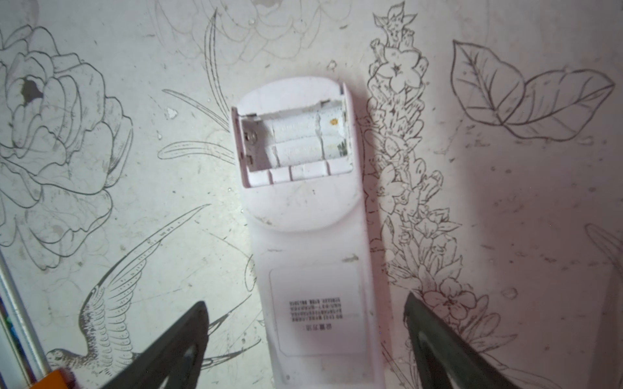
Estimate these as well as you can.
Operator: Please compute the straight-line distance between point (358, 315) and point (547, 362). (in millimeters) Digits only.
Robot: 94
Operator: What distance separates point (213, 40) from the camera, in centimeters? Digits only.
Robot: 11.4
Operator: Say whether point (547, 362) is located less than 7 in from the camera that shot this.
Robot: Yes
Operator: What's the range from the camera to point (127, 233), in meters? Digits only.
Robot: 0.133
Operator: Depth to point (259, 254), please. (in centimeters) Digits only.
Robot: 10.7
